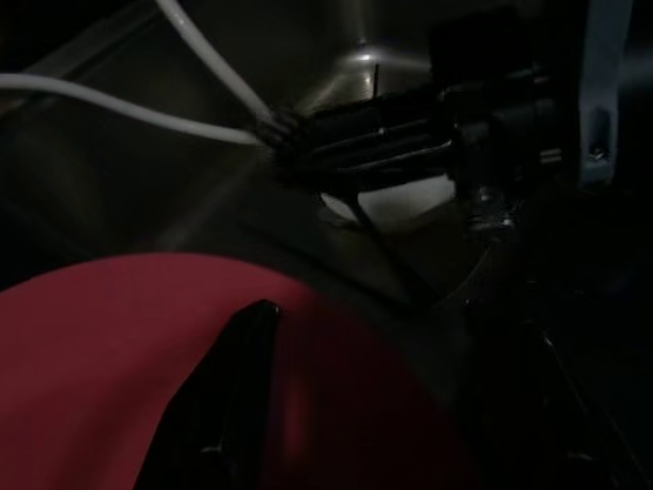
lens-to-red plate at <72, 358> distance (centimetres) ... 13.6
farther item, the spot at <0, 154> vs the spot at <623, 74> ... spot at <0, 154>
the spot at <12, 69> vs the spot at <9, 407> nearer camera ... spot at <9, 407>
camera-to-spot at <596, 2> distance (centimetres) ... 11.1
camera proximity the spot at <46, 205> vs the spot at <646, 40> ... spot at <646, 40>
